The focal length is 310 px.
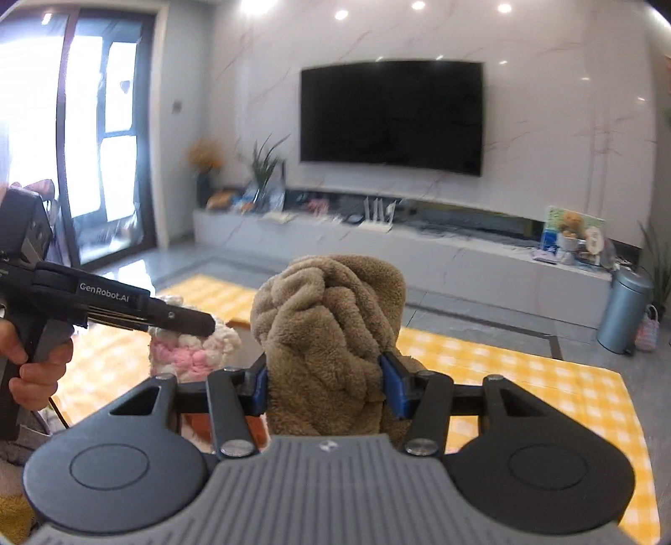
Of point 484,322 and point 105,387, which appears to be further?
point 484,322

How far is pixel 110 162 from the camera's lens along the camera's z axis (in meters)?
2.149

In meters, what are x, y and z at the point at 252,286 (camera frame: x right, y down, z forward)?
(-0.484, 0.022, 1.887)

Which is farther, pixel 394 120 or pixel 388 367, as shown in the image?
pixel 394 120

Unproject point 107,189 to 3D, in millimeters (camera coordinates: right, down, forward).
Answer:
(-2028, -852, 2220)

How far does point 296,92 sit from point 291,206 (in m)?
0.908

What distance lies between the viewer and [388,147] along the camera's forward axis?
5.824 feet

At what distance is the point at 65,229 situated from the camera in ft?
6.158

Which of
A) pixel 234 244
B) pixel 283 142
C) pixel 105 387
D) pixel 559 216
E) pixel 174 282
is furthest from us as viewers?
pixel 234 244

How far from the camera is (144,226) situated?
255.1cm

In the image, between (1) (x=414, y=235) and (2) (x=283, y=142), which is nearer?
(1) (x=414, y=235)

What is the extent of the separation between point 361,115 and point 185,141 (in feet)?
5.674

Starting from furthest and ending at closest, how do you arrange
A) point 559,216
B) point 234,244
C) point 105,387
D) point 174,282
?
point 234,244 → point 174,282 → point 559,216 → point 105,387

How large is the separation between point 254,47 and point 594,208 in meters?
2.776

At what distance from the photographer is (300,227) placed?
6.919 feet

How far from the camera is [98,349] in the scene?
21.27 inches

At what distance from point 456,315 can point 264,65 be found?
91.43 inches

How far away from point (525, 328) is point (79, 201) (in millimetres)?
3385

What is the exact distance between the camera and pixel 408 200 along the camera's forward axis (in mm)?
1946

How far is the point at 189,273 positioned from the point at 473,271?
1879 millimetres

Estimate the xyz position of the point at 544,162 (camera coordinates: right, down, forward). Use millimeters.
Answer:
(1241, -709, 1426)

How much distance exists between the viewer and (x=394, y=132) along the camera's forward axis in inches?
67.74

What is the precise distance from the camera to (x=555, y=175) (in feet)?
4.645
